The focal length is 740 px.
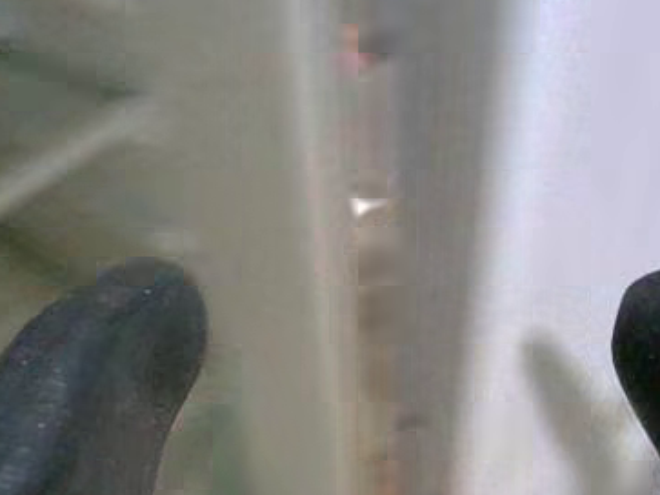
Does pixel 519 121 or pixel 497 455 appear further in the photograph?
pixel 497 455

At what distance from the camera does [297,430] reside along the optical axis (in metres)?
0.482

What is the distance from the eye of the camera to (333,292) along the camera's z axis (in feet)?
1.199

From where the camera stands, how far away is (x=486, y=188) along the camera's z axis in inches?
10.80

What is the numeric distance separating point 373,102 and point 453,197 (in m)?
0.048

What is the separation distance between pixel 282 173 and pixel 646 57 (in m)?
0.165

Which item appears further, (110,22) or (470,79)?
(110,22)

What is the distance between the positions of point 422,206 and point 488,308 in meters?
0.058

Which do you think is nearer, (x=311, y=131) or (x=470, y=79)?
(x=470, y=79)

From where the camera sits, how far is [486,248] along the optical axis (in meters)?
0.295

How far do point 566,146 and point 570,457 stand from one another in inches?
7.29

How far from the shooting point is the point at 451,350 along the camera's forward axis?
0.347 metres

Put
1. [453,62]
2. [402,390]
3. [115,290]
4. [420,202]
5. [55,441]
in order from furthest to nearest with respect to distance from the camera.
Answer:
1. [402,390]
2. [420,202]
3. [453,62]
4. [115,290]
5. [55,441]

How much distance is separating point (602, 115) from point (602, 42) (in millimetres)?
26

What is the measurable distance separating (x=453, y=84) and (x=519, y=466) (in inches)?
9.02

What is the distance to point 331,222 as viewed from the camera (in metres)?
0.333

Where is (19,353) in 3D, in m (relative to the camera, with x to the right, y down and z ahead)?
(-0.029, 0.010, 0.069)

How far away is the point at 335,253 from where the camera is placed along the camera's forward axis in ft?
1.130

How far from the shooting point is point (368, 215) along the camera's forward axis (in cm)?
31.5

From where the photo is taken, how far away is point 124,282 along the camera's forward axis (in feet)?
0.277

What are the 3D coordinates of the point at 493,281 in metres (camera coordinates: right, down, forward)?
(0.069, 0.014, 0.305)

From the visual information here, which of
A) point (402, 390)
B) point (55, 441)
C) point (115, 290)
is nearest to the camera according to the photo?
point (55, 441)

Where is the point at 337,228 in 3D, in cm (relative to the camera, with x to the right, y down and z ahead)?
(0.4, -0.8, 33.2)
